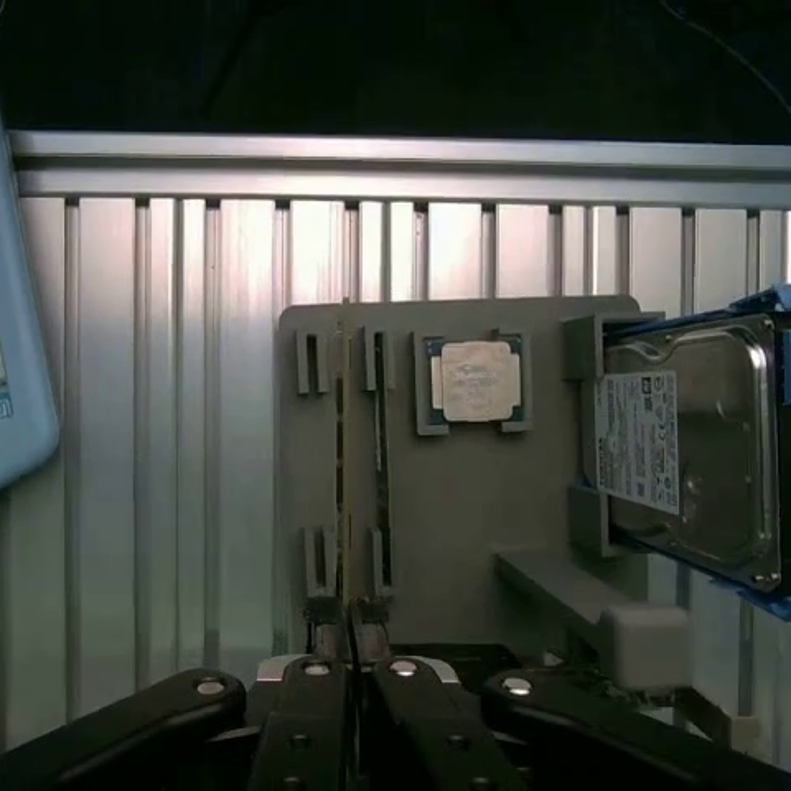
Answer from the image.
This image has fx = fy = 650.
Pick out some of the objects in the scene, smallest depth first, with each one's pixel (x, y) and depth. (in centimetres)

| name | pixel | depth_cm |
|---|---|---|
| silver hard drive | [719, 514] | 24.9 |
| computer processor chip | [480, 379] | 35.4 |
| gray plastic tray | [460, 493] | 36.6 |

